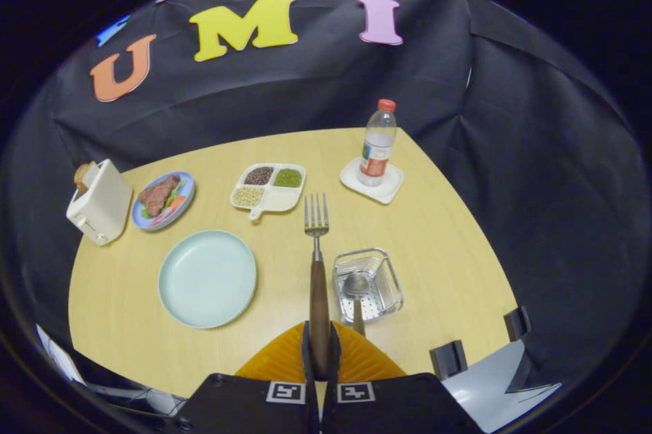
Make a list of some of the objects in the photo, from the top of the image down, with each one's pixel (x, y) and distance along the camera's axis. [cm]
plastic bottle: [380, 133]; 37.9 cm
white divided dish: [393, 178]; 51.2 cm
blue plate: [186, 187]; 49.2 cm
meat steak: [155, 197]; 44.0 cm
white divided dish: [275, 199]; 46.8 cm
light green plate: [208, 279]; 35.3 cm
metal spoon: [356, 284]; 33.3 cm

